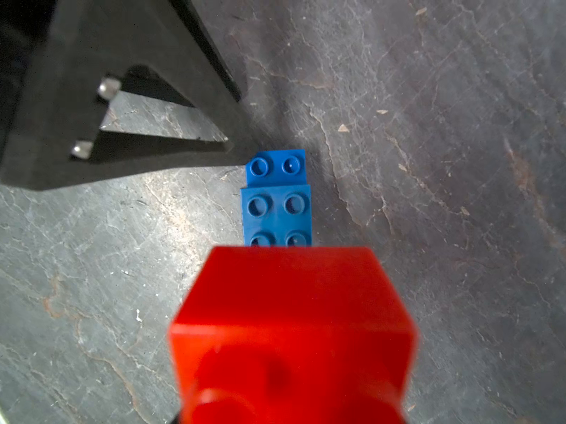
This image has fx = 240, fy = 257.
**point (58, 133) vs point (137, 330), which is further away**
Point (137, 330).

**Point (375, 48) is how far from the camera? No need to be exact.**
Around 13 cm.

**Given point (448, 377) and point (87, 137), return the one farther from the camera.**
Point (448, 377).

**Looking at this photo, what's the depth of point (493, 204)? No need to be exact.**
Around 14 cm.

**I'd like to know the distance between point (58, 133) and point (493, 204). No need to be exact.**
Around 21 cm.

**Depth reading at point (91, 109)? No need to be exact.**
Around 6 cm.

